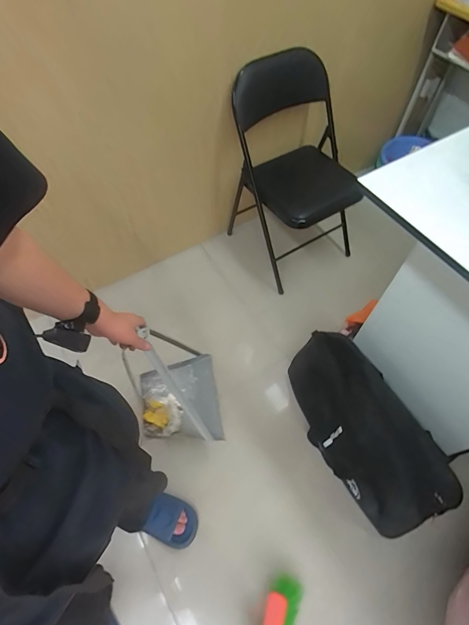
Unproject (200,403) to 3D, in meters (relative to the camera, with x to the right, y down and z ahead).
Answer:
(-0.115, 0.310, 1.201)

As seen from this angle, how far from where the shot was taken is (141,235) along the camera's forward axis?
1621mm

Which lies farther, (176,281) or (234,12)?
(176,281)

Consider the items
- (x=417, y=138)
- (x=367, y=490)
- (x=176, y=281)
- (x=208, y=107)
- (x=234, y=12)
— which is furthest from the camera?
(x=417, y=138)

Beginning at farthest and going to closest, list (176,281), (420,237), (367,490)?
(176,281)
(367,490)
(420,237)

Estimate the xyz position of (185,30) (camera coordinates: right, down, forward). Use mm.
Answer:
(-140, -810, 1011)

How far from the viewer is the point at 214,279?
1.630 metres

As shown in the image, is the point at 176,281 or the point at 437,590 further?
the point at 176,281

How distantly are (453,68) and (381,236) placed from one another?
1026 mm

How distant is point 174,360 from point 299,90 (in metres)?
1.144

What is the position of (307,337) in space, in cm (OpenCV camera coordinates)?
(30.6, 10.6, 148.5)

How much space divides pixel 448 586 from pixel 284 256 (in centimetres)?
134.0

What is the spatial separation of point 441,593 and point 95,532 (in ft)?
3.462

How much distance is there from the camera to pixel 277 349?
4.885ft

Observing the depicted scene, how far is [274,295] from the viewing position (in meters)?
1.659

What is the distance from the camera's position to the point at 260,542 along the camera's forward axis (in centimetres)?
117.1

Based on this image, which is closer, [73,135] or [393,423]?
[393,423]

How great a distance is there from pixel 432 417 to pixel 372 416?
0.242 metres

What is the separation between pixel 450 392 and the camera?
103.3 centimetres

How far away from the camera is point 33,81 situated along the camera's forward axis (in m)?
1.038

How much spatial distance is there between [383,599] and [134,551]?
2.423 ft

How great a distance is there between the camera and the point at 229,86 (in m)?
1.296

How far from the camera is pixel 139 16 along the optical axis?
96.3 centimetres
